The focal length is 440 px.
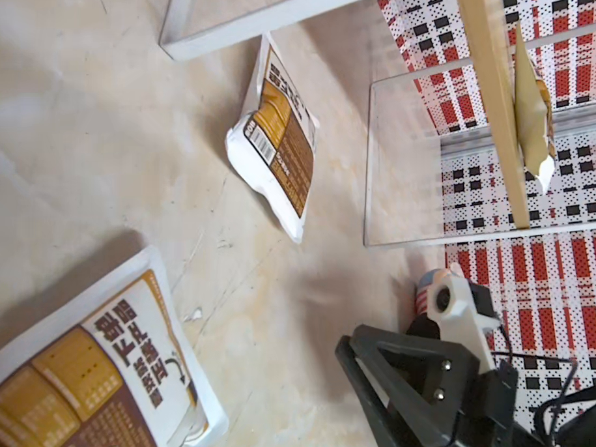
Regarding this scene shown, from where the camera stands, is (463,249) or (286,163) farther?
(463,249)

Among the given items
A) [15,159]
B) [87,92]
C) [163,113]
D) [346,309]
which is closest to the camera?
[15,159]

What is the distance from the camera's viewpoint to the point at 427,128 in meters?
0.816

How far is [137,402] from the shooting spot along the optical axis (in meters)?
0.175

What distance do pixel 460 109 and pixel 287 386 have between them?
708 millimetres

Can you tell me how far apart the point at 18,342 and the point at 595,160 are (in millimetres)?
924

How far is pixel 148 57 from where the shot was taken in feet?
0.778

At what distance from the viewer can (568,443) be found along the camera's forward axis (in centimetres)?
28.5

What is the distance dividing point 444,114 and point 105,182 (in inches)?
30.84

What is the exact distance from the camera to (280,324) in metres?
0.313

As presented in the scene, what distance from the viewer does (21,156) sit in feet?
0.581

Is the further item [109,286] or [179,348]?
[179,348]

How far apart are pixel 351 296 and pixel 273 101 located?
20.6 cm

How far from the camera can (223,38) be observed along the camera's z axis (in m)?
0.228

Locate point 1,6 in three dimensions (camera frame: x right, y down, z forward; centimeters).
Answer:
(-11.1, -7.7, 17.7)

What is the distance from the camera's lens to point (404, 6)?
67.6cm

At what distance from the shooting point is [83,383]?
16.0 cm

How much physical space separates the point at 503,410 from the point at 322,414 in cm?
14.0

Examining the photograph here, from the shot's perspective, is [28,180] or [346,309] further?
[346,309]

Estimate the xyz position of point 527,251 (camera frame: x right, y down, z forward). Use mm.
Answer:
(438, 50, 798)

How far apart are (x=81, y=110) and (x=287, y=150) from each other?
0.133 m

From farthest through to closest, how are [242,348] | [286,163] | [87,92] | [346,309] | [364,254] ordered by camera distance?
1. [364,254]
2. [346,309]
3. [286,163]
4. [242,348]
5. [87,92]

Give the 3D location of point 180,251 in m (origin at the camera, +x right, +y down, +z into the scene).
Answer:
(-0.061, 0.014, 0.240)
